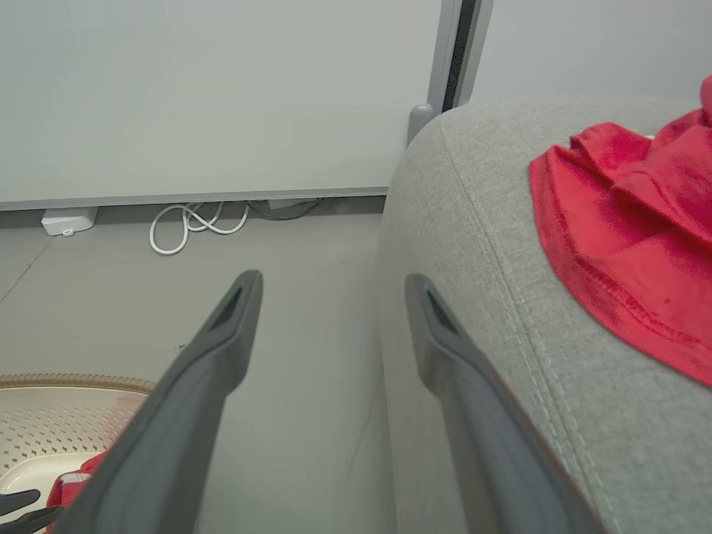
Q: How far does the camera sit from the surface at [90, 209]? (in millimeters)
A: Approx. 726mm.
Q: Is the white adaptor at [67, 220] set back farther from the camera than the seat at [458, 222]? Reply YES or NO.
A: YES.
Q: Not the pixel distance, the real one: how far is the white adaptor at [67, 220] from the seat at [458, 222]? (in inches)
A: Approx. 31.5in.
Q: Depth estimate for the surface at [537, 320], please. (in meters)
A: Approx. 0.168m.
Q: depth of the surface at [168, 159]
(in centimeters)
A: Approx. 62.8cm.
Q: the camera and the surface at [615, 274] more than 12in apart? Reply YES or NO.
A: NO.
